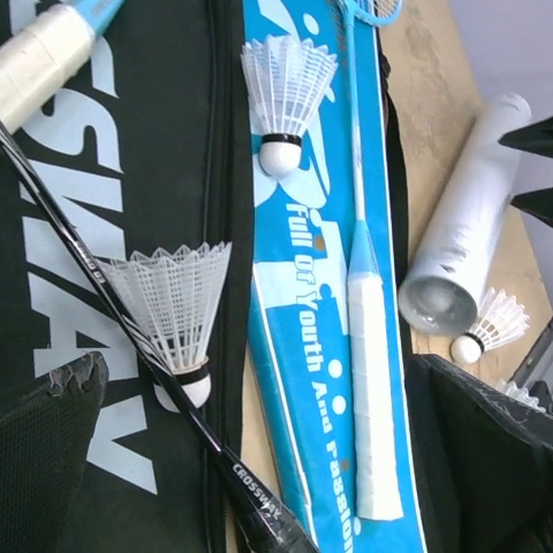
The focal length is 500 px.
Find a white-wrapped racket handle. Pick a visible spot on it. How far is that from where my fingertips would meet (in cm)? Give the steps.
Where the fingertips would meet: pixel (265, 365), depth ≈ 14.8 cm
White-wrapped racket handle: pixel (377, 483), depth ≈ 31.4 cm
Ahead = object depth − fingertip depth = 31.4 − 14.8 = 16.6 cm
Right of the fingertips ≈ 6.2 cm
Down from the fingertips ≈ 10.4 cm
Total distance = √(ahead² + right² + down²) = √(16.6² + 6.2² + 10.4²) = 20.5 cm
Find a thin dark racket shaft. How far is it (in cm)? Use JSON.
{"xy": [269, 523], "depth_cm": 22.2}
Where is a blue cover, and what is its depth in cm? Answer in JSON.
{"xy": [303, 204], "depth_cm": 34.3}
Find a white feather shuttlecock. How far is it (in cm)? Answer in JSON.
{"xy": [289, 68], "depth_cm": 30.2}
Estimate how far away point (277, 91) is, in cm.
30.8
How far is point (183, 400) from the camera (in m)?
0.215
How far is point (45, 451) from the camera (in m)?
0.109
